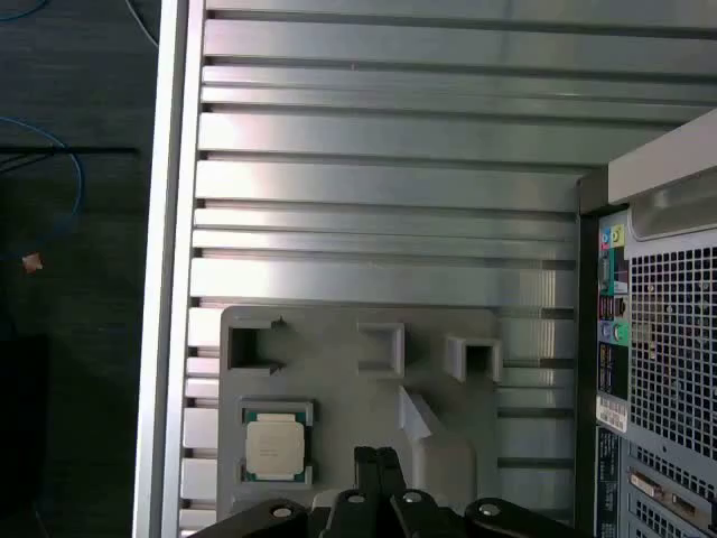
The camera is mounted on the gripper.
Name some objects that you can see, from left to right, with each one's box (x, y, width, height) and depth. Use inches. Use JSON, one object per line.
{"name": "blue cable", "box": [0, 117, 85, 144], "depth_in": 47.5}
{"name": "computer tower", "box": [576, 113, 141, 425], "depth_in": 12.1}

